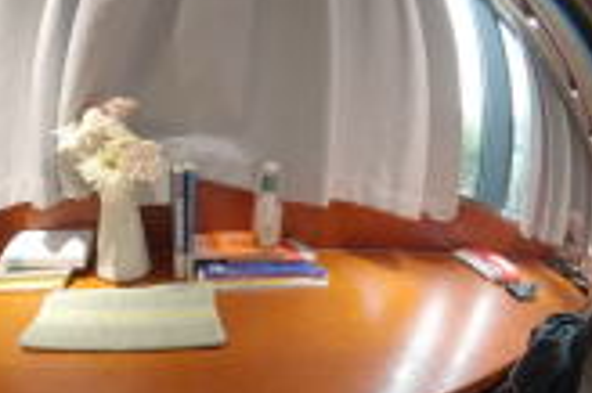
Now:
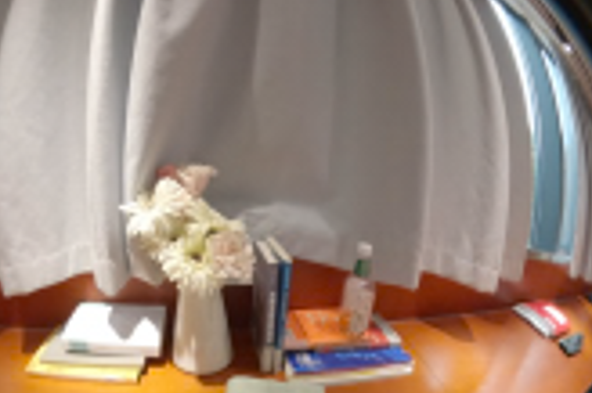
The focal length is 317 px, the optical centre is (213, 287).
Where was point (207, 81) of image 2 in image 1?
[137, 35]
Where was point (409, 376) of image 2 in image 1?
[324, 288]
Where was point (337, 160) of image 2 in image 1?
[251, 97]
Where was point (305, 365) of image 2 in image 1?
[216, 273]
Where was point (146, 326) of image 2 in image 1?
[74, 243]
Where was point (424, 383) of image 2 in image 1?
[341, 296]
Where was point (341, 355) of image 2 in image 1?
[253, 266]
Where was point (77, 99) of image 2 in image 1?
[30, 55]
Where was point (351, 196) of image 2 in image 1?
[264, 127]
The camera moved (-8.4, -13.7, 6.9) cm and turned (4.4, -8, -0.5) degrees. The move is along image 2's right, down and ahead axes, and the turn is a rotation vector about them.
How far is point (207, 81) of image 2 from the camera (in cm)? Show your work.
Match in image 1: (137, 35)
Lens distortion: too large to triangulate
Depth by eye ≈ 55.3 cm
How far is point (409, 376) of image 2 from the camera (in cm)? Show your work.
Match in image 1: (324, 288)
Lens distortion: too large to triangulate
Depth by eye ≈ 56.6 cm
